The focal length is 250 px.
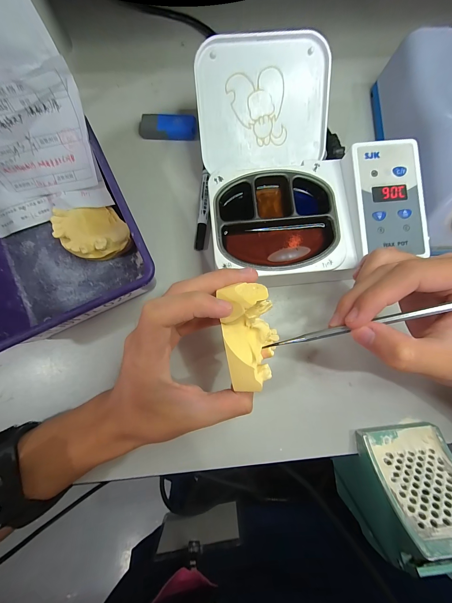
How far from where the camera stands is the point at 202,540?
284 millimetres

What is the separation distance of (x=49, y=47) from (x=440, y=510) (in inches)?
18.01

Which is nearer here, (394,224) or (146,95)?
(394,224)

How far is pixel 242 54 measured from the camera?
8.84 inches

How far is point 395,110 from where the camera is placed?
0.856 ft

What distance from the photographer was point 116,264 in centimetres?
26.6

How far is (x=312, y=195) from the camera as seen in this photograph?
0.238 m

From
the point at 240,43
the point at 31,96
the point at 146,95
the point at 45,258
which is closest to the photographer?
the point at 31,96

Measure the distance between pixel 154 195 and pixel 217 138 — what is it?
0.087 meters

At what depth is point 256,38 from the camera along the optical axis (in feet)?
0.731

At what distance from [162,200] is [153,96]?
0.144 metres

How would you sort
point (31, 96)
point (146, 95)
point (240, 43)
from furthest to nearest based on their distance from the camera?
point (146, 95) → point (240, 43) → point (31, 96)

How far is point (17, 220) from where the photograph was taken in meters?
0.256

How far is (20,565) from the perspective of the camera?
865 mm

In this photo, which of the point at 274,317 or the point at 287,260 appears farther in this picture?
the point at 274,317

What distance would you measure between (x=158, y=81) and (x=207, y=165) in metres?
0.160

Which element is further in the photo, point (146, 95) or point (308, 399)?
point (146, 95)

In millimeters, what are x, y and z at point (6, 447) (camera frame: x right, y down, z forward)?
(-168, 112, 191)

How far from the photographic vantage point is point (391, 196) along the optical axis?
0.218 metres

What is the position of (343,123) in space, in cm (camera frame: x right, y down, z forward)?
(14.2, -21.6, 30.2)

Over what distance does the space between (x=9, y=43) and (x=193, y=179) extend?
0.543 feet

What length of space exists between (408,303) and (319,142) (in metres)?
0.177

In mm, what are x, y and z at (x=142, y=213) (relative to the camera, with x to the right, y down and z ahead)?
(-87, -92, 262)
